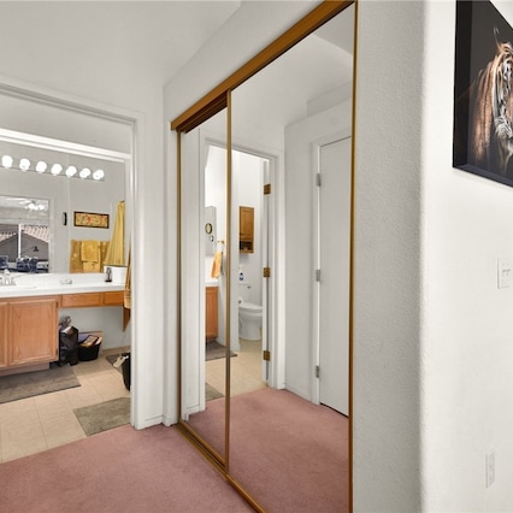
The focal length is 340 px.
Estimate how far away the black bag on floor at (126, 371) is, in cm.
288.1
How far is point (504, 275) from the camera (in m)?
1.286
